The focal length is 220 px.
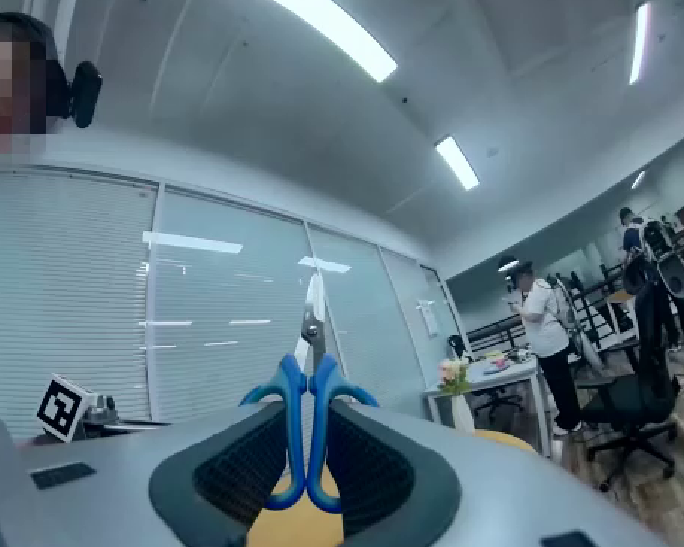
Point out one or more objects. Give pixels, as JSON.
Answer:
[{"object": "blue-handled scissors", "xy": [309, 404]}]

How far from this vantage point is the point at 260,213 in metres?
1.537

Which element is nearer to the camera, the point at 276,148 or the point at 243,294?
the point at 243,294

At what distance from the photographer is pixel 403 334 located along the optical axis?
2.169 meters

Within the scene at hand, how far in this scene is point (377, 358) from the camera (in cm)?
171.1

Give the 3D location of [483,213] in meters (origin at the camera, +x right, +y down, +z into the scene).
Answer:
(2.530, -1.074, 3.750)

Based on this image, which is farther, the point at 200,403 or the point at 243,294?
the point at 243,294

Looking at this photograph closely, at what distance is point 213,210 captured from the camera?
125.3 centimetres

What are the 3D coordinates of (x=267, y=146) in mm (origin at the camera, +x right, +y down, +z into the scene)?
(-712, -1292, 2042)

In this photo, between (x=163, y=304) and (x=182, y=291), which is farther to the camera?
(x=182, y=291)

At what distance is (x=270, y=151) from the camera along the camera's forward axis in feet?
6.662

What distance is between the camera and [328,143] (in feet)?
8.381

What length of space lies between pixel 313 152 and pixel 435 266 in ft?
9.408

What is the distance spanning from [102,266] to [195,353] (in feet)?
1.952

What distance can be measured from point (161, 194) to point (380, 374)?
1.926 meters

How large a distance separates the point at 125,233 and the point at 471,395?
375.1 cm

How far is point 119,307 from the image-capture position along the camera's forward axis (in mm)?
660

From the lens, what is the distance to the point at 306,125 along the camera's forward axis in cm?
225.4
